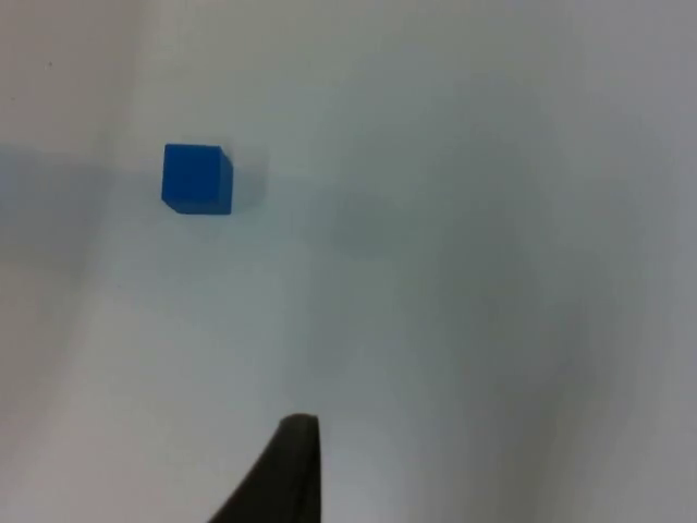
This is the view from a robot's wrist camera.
What is the depth value of the blue cube located at (197, 180)? Roughly is fine. -> ~35 centimetres
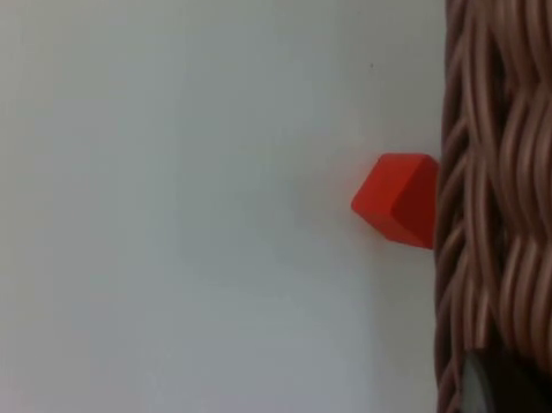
What is the depth value of the red block located at (396, 199)? Roughly is fine. -> ~30 centimetres
